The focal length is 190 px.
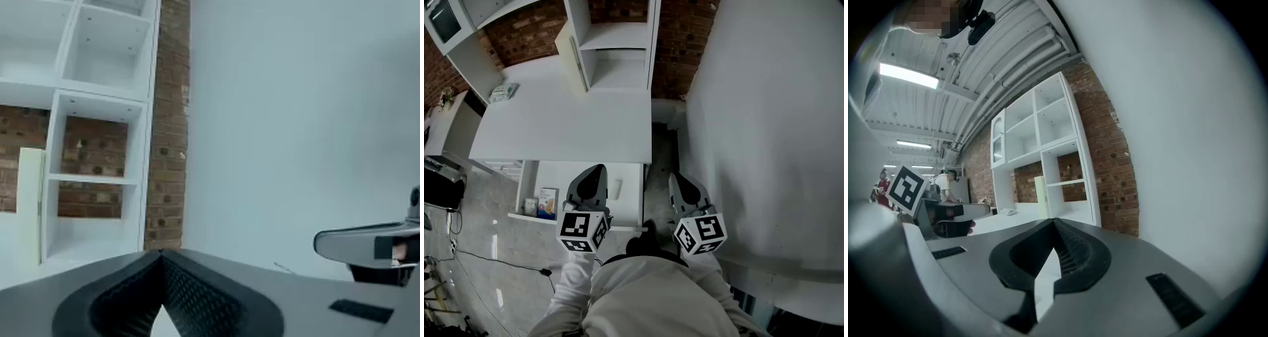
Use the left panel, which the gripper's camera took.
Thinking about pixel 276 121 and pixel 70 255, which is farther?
pixel 276 121

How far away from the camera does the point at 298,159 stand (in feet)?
1.82

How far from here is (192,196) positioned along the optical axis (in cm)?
91.1

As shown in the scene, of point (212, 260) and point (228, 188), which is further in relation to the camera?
point (228, 188)

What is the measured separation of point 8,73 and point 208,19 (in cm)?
99.4

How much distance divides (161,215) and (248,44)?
2.724 ft

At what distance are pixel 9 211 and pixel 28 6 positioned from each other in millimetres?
781

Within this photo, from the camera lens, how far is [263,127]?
65.2 centimetres

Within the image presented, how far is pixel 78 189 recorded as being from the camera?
649 millimetres

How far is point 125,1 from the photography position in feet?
2.17

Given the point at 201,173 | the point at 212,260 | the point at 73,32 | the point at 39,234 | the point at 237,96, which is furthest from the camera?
the point at 201,173

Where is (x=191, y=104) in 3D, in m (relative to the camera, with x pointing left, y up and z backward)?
(0.090, 0.338, -0.972)

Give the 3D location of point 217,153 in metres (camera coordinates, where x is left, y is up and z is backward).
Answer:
(-0.032, 0.063, -0.805)

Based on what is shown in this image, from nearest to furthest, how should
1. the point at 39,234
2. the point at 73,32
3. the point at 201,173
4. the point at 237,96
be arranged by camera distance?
the point at 39,234
the point at 73,32
the point at 237,96
the point at 201,173

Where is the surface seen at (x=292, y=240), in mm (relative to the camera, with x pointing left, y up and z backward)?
(-240, -202, -540)

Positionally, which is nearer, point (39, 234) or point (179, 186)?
point (39, 234)

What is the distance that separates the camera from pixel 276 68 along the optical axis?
607 millimetres

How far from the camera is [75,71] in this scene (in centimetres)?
56.7

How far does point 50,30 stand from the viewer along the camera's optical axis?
17.61 inches

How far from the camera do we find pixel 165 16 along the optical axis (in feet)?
2.96

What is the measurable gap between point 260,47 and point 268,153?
1.286 feet

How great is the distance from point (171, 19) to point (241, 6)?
1.481ft

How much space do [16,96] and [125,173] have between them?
0.49 m
